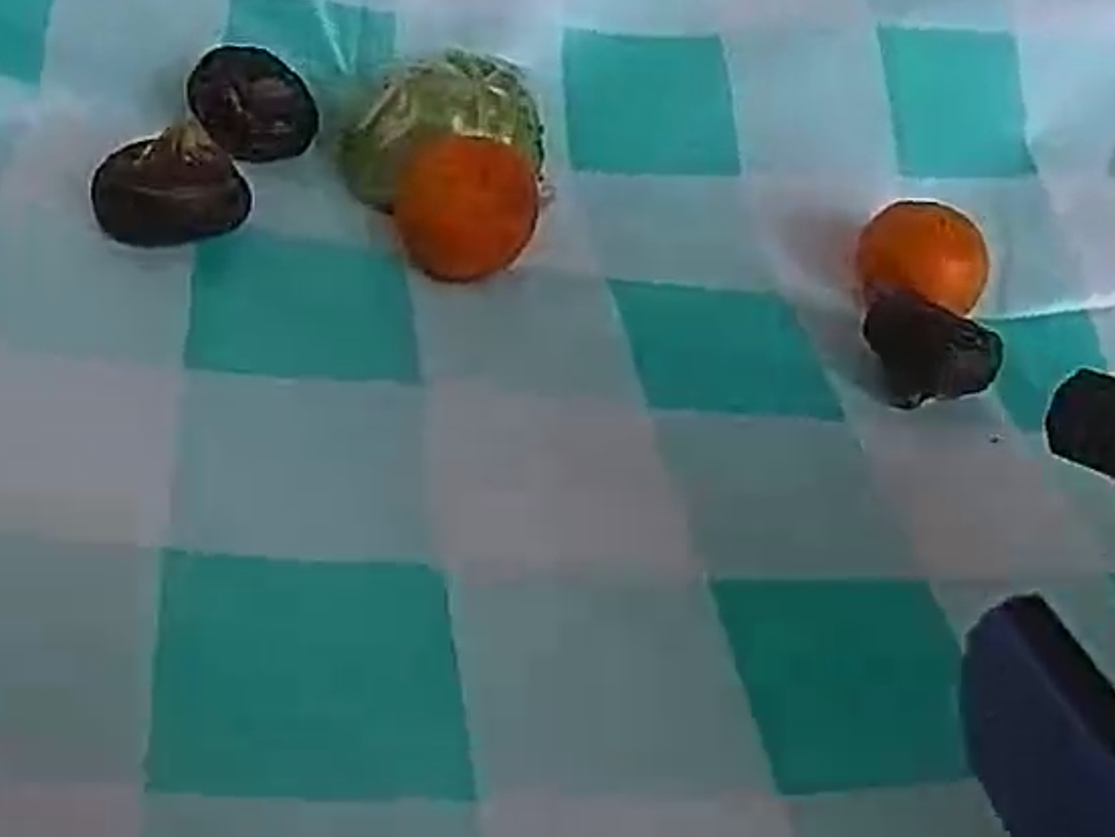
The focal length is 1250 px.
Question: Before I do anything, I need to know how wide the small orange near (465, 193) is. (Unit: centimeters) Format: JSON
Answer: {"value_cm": 3.8}

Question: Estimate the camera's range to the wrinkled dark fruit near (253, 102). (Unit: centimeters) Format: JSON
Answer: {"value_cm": 36.4}

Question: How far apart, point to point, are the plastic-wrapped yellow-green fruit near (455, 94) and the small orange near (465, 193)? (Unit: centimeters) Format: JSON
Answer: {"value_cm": 4.5}

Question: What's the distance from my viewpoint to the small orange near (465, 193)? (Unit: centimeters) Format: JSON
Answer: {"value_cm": 32.4}

